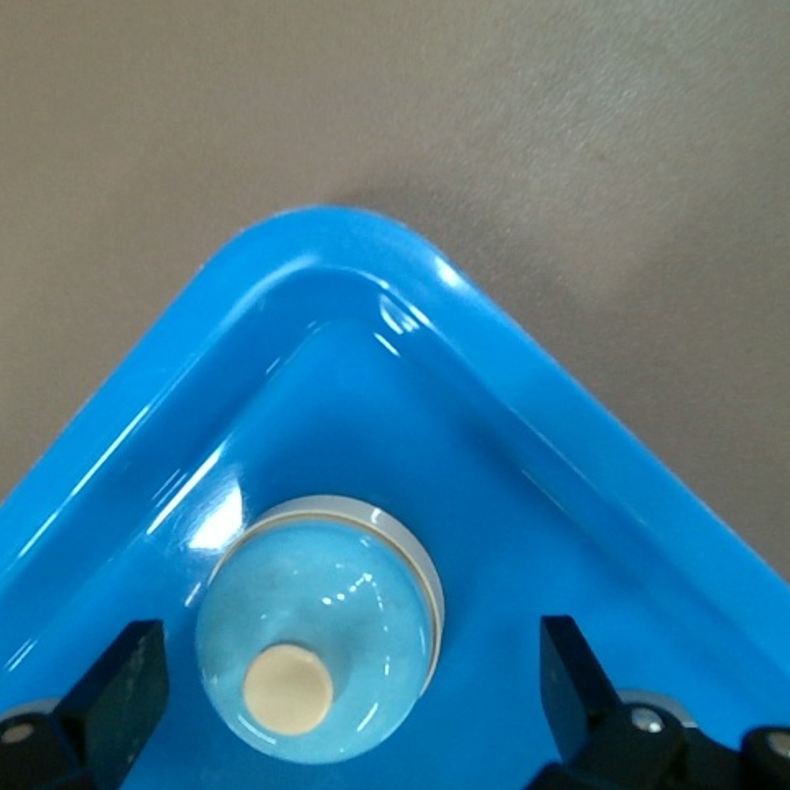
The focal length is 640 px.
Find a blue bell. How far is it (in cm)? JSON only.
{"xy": [318, 631], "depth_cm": 14.2}
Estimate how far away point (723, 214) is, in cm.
16.1
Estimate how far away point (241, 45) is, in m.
0.169
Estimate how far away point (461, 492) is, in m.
0.173
